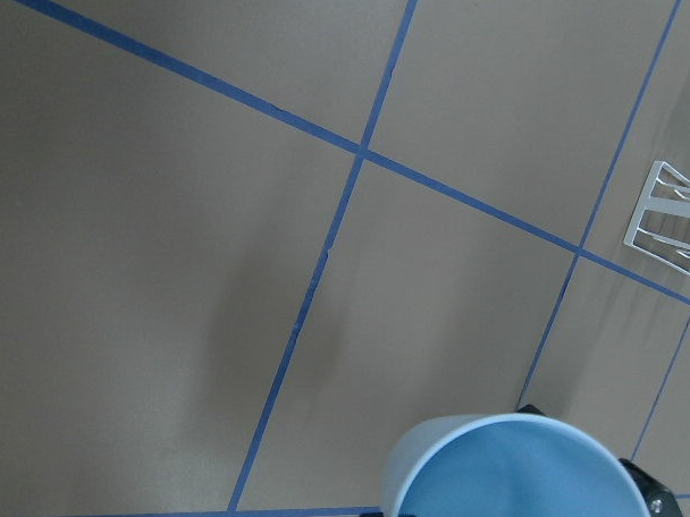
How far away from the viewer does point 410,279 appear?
1.937 ft

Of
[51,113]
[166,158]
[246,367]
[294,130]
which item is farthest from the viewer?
[246,367]

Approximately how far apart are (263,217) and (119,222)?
0.12 meters

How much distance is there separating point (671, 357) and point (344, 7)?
87.5 centimetres

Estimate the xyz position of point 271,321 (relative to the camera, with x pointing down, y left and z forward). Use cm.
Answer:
(6.1, 7.1, 51.2)

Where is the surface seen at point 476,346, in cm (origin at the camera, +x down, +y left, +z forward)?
(11.3, -16.8, 67.5)

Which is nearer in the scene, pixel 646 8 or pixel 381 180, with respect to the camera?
pixel 381 180

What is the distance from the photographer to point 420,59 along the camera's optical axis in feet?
1.73

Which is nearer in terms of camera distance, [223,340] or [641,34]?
[223,340]

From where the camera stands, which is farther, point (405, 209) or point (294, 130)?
point (405, 209)

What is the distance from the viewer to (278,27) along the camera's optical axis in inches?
17.60

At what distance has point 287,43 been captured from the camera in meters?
0.46

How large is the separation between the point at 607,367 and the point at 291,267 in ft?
2.01

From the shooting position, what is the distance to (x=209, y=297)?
0.47 meters

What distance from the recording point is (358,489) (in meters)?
0.63

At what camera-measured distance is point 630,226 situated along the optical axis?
0.79m

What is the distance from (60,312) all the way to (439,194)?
1.260 feet

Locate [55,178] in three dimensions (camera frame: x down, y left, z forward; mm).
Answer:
(-59, 213, 391)

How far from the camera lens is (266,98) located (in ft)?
1.50

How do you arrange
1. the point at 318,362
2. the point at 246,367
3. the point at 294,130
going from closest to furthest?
the point at 294,130 → the point at 246,367 → the point at 318,362

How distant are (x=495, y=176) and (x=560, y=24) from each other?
0.626ft

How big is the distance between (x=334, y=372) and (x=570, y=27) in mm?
486

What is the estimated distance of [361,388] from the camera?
592 mm
